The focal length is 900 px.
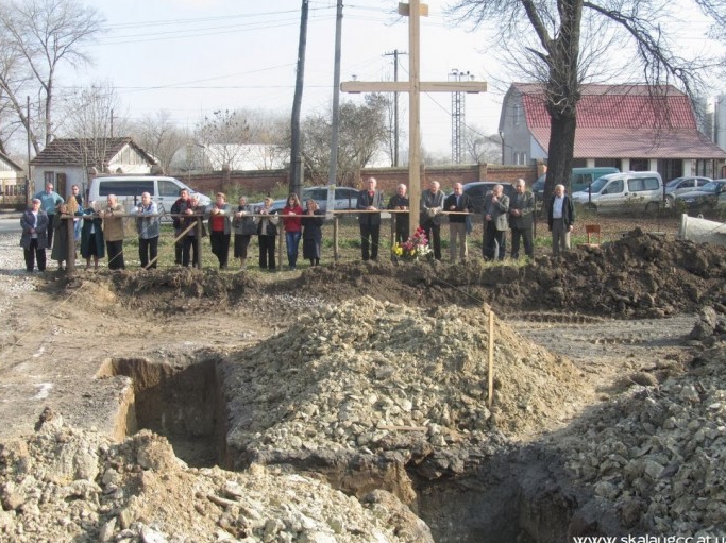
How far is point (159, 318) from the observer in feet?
48.3

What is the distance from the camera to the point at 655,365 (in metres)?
10.9

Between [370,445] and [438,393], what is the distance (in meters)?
1.02

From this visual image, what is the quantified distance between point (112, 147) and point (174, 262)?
2864cm

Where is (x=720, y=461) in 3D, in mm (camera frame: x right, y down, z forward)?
(2531, 1349, 6371)

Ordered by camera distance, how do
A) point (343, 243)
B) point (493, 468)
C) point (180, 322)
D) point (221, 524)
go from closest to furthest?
1. point (221, 524)
2. point (493, 468)
3. point (180, 322)
4. point (343, 243)

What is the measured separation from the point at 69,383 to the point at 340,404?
11.9 ft

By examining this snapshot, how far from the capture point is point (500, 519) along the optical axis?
7.87 m

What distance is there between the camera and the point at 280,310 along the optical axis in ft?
48.4

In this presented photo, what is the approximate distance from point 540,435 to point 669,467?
6.22 ft

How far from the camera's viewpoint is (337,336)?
33.1 ft

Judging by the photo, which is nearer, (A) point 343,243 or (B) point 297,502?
(B) point 297,502

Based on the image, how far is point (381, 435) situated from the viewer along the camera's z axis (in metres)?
8.23

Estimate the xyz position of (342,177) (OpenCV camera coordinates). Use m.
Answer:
(-0.84, -3.89, 37.38)

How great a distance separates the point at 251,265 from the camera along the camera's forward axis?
17918 millimetres

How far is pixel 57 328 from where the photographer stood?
13452mm

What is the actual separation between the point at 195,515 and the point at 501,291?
1030 cm

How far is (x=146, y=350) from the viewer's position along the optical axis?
39.2 ft

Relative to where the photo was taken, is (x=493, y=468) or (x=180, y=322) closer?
(x=493, y=468)

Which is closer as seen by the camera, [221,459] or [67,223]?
[221,459]

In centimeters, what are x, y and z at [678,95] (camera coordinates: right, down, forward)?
(1595, -891, 4541)

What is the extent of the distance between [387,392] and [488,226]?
8817mm

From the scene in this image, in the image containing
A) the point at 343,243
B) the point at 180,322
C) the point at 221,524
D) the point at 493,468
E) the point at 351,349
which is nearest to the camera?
the point at 221,524
